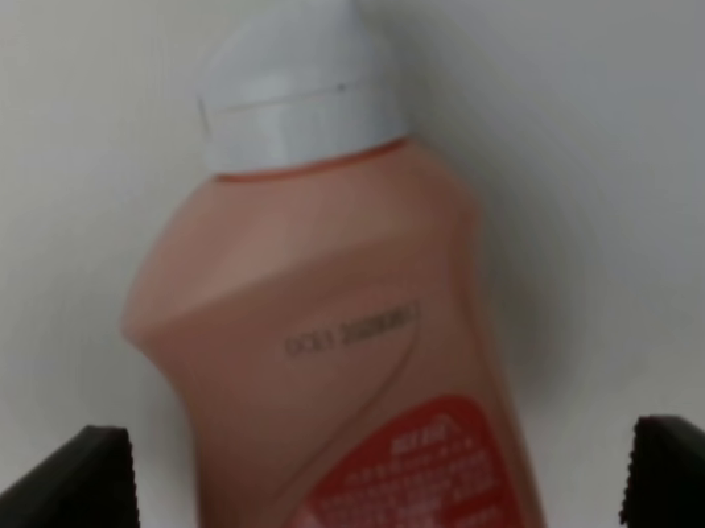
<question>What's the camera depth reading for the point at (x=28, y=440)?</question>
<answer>roughly 0.139 m</answer>
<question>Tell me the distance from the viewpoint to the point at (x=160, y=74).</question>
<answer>roughly 0.127 m</answer>
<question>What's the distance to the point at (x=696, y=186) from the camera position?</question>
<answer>roughly 0.143 m</answer>
